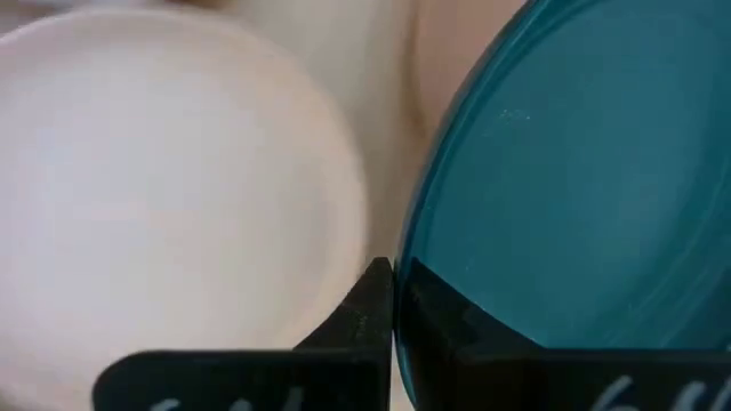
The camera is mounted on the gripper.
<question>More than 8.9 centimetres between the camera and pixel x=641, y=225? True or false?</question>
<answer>True</answer>
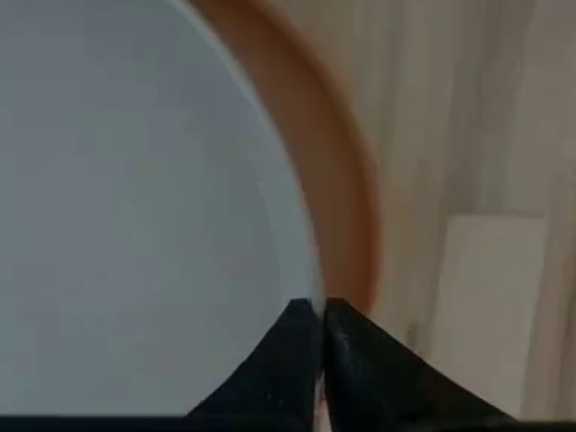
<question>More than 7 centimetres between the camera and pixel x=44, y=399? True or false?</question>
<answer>True</answer>
